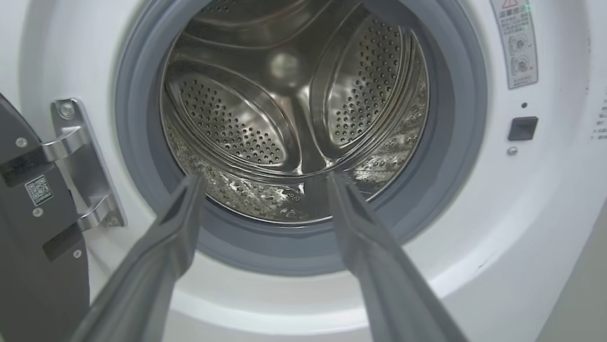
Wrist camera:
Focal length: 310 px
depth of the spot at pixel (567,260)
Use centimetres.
36.5
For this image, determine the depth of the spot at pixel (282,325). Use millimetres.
403
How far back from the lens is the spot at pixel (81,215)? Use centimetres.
27.7
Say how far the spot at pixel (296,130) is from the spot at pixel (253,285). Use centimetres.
40.0
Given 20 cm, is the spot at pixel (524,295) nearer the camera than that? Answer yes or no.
no
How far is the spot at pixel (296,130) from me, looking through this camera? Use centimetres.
70.6
